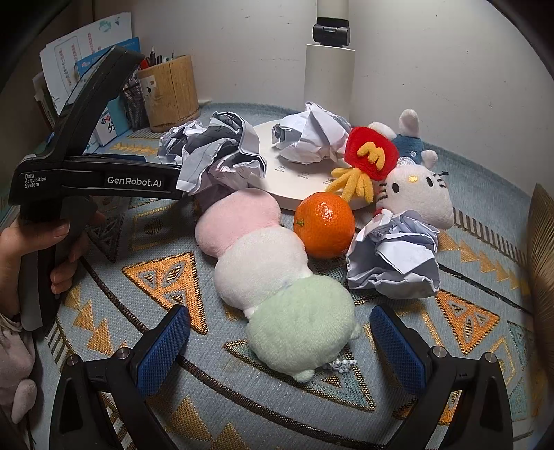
1. Give the depth of the orange at (323, 225) relative to the camera.
Roughly 11.4 cm.
2. How far is the orange at (323, 225) located from the three-coloured plush toy at (273, 273)?
Roughly 3.9 cm.
3. Estimate the camera's range to the three-coloured plush toy at (273, 273).
Roughly 10.0 cm.
4. Give the depth of the spot at pixel (333, 159) relative to the camera.
Roughly 15.3 cm.
